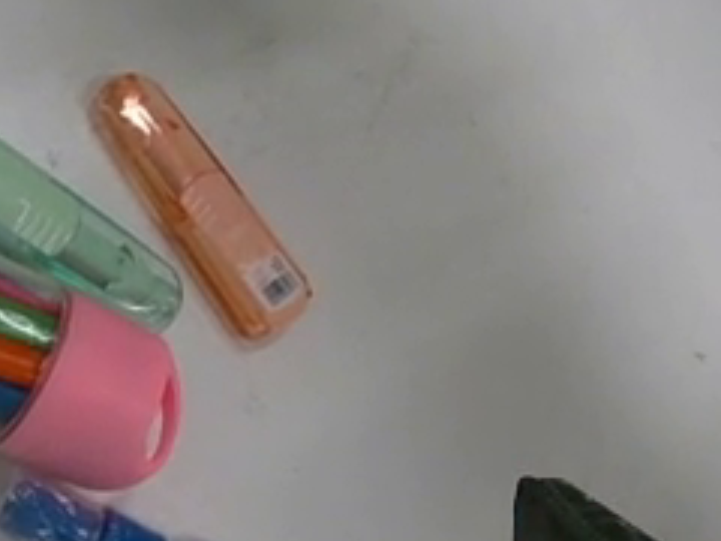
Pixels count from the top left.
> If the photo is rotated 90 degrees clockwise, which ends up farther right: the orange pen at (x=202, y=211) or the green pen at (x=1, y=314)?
the orange pen
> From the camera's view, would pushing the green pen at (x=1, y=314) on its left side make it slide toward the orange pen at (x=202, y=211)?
yes
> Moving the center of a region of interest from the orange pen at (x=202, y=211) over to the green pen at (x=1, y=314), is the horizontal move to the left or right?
left
